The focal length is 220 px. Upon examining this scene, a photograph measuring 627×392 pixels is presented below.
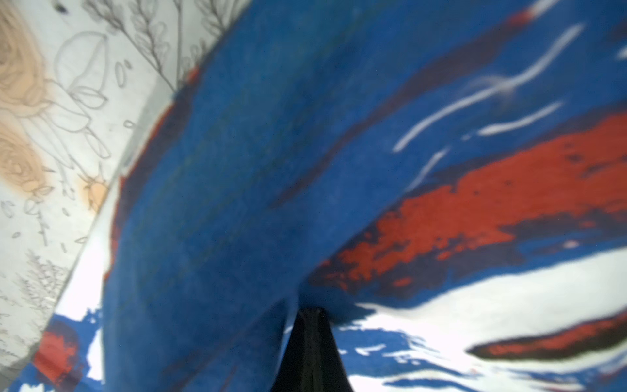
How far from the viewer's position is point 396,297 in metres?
0.08

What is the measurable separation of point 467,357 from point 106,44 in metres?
0.16

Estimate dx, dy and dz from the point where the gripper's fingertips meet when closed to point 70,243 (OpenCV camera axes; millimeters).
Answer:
(-117, -29, 11)

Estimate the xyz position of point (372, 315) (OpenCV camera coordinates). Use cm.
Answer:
(2.4, 4.3, 8.4)

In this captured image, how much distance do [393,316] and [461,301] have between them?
0.076 ft

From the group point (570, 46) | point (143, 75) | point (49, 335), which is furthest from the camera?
point (49, 335)

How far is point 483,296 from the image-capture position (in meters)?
0.07

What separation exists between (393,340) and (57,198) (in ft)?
0.50

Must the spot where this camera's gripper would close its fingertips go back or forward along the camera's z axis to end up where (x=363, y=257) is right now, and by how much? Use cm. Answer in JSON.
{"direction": "back", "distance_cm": 2.1}

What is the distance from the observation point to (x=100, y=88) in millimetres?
70

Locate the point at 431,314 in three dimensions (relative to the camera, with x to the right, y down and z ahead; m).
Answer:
(0.043, 0.039, 0.078)

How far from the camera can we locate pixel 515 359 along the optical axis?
8.3 centimetres

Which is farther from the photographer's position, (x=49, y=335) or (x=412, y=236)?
(x=49, y=335)

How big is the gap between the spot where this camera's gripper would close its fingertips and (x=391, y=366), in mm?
39

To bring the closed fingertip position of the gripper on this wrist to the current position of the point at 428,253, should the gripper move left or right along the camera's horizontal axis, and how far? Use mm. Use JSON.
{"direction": "right", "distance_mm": 36}

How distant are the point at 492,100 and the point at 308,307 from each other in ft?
0.27

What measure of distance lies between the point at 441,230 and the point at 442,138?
0.03 meters

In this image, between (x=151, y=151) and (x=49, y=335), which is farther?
(x=49, y=335)

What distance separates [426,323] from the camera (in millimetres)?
81

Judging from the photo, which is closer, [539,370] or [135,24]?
[135,24]

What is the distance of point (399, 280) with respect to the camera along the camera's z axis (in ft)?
0.24

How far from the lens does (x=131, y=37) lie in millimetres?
63

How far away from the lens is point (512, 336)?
0.08 metres

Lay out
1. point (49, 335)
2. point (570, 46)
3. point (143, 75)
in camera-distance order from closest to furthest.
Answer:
point (570, 46)
point (143, 75)
point (49, 335)

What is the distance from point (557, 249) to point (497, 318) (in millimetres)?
30

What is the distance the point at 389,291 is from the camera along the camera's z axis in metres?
0.08

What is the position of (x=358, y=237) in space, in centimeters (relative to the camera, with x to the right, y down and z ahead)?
(1.6, 1.3, 7.2)
